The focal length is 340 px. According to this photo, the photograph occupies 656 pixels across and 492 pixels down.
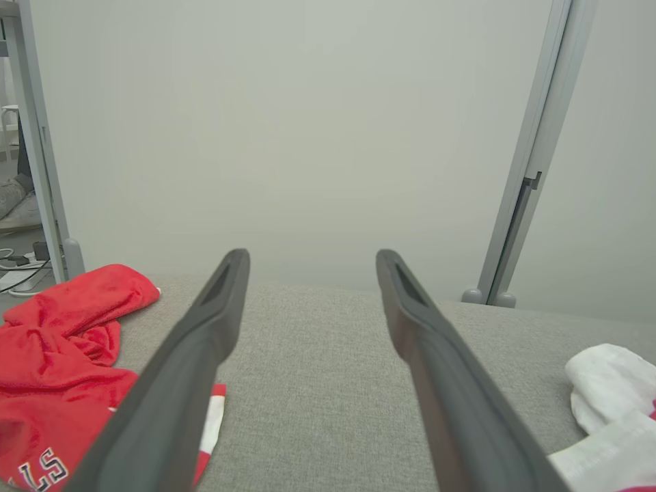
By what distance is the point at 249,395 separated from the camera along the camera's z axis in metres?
0.27

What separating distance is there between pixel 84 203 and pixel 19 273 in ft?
1.93

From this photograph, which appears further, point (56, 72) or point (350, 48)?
point (56, 72)

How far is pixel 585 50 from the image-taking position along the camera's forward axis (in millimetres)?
538

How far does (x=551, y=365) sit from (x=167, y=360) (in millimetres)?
372

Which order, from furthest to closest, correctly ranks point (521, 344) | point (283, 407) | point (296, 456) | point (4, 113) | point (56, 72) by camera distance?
point (4, 113)
point (56, 72)
point (521, 344)
point (283, 407)
point (296, 456)

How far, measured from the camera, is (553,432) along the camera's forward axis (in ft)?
0.83

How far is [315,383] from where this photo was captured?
0.29 metres

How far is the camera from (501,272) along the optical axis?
2.351 feet

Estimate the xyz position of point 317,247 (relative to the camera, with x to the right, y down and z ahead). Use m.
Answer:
(-0.024, 0.002, 0.736)

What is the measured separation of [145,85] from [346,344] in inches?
25.30

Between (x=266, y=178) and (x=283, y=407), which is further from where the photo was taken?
(x=266, y=178)

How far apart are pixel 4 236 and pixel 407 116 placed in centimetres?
158.8

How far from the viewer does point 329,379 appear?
0.29 metres

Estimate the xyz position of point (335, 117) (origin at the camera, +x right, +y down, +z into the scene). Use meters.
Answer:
(0.015, -0.245, 0.627)

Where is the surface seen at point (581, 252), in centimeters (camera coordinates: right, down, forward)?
(51.1, 1.3, 67.1)

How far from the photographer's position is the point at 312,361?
0.31 meters

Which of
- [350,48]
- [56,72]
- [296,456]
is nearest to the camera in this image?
[296,456]

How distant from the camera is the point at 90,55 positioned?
0.63 meters

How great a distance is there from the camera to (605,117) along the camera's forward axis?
573mm

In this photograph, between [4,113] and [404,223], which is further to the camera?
[4,113]

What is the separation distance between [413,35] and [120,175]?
66.2 cm

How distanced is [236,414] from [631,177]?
764mm
